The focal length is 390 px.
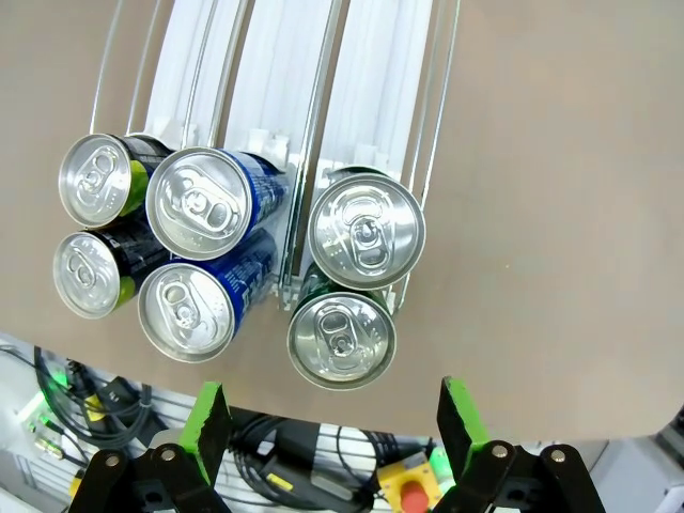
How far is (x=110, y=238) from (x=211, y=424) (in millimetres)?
139

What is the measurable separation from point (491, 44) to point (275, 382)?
353mm

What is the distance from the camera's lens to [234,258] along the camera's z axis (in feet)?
0.682

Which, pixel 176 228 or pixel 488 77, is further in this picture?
pixel 488 77

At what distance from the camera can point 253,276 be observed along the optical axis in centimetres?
22.1

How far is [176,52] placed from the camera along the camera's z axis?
26.7cm

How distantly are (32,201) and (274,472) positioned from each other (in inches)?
17.91

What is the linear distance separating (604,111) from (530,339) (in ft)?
0.753

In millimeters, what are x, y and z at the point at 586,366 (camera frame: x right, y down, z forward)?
(256, 104, 346)

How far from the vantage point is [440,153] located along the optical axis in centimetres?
29.5

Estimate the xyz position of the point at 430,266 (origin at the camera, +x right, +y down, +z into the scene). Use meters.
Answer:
(0.073, -0.001, 0.319)

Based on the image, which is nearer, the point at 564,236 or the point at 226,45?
the point at 226,45

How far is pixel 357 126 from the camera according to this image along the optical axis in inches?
11.25

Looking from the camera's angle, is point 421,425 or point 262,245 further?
point 421,425

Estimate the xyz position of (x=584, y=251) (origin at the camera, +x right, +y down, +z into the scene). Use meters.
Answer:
(0.226, -0.015, 0.317)

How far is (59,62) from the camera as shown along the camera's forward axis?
267 millimetres

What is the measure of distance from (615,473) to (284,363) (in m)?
1.908

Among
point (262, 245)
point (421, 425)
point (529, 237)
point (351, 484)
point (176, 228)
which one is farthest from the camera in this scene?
point (351, 484)

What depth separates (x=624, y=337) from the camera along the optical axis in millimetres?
340

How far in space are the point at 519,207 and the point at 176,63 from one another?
0.312m

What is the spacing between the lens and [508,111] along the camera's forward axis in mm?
288

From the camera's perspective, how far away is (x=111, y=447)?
0.492 metres

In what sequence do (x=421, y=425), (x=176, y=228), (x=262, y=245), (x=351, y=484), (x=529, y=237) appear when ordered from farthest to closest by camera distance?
(x=351, y=484) → (x=421, y=425) → (x=529, y=237) → (x=262, y=245) → (x=176, y=228)
